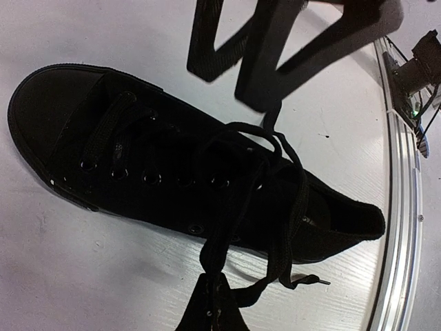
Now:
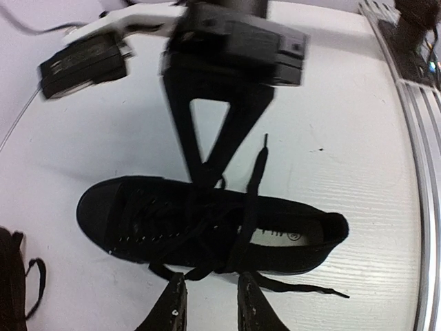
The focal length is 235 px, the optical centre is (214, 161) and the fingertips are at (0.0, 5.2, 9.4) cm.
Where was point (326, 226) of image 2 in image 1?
[346, 216]
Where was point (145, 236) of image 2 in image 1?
[128, 171]
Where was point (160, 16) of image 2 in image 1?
out of view
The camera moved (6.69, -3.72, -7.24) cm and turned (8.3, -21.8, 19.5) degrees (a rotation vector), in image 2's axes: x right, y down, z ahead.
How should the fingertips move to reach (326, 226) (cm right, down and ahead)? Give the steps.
Same point in image 1: (346, 216)
Lens distortion: significant, but it mostly cancels in the depth
With the camera's turn undone = (346, 216) rotated by (-8.3, 21.8, -19.5) degrees = (540, 194)
Shift in x = 540 - 326 = 214 px
Pixels from centre = 540 - 214 = 326 px
Depth = (focal length * move right - pixels from centre * move ahead) / shift = (235 * 6.69 - 326 * (-7.24)) / 214 = (1572.15 - (-2360.24)) / 214 = 3932.39 / 214 = 18.4 cm
Right of the camera ≈ 9.8 cm
Down from the camera ≈ 5.7 cm
Offset = (right, down, depth) - fingertips = (9.8, 5.7, 18.4) - (0.0, 5.2, 9.4) = (9.8, 0.5, 9.0) cm
Is that point where the fingertips would close? no
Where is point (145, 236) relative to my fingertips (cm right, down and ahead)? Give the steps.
Same point in image 1: (128, 171)
Lens distortion: small
With the camera's turn undone = (128, 171) rotated by (-8.3, 21.8, -19.5) degrees = (232, 216)
Shift in x = 232 - 145 = 87 px
Pixels from centre = 232 - 214 = 18 px
Depth = (focal length * move right - pixels from centre * move ahead) / shift = (235 * 6.69 - 18 * (-7.24)) / 87 = (1572.15 - (-130.32)) / 87 = 1702.47 / 87 = 19.6 cm
Right of the camera ≈ -6.2 cm
Down from the camera ≈ 6.7 cm
Offset = (right, down, depth) - fingertips = (-6.2, 6.7, 19.6) - (0.0, 5.2, 9.4) = (-6.2, 1.5, 10.2) cm
Is that point where the fingertips would close? no
